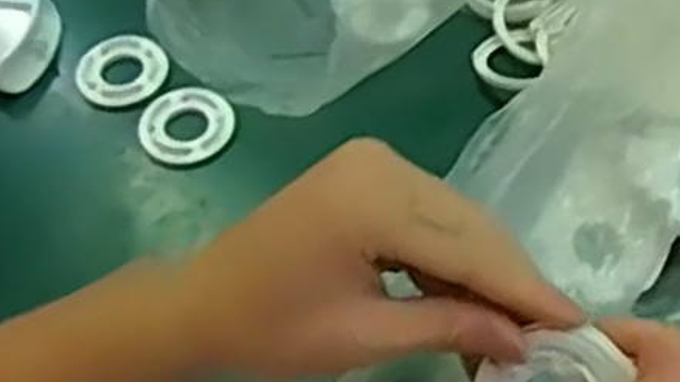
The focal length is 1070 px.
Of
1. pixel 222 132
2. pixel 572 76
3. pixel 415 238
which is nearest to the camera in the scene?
pixel 415 238

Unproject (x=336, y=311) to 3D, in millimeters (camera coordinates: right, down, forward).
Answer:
(-1, 38, 341)

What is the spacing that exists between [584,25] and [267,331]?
204 millimetres

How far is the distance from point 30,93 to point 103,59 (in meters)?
0.039

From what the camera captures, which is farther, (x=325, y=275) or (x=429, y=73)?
(x=429, y=73)

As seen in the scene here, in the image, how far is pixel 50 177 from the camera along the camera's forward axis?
20.38 inches

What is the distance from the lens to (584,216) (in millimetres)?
450

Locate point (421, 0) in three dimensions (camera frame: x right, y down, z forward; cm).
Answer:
(4.1, -9.7, 54.0)

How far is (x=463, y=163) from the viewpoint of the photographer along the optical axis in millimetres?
446

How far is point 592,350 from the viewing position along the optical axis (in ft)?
1.136

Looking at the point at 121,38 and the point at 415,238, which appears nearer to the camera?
the point at 415,238

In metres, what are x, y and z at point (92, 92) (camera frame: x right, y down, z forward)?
(-0.121, -0.049, 0.540)

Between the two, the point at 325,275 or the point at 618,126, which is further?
the point at 618,126

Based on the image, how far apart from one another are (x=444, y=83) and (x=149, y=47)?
0.152 m

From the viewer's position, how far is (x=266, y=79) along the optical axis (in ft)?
1.780

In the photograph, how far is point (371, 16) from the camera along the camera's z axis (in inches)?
21.57

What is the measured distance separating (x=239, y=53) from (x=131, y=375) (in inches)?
9.01

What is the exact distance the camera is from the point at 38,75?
1.822 ft

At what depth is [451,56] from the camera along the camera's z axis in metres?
0.554

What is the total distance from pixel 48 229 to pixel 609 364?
0.271 meters

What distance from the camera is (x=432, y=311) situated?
34.3 centimetres

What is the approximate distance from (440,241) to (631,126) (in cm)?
17.7

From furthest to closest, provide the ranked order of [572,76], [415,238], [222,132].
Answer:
[222,132] → [572,76] → [415,238]
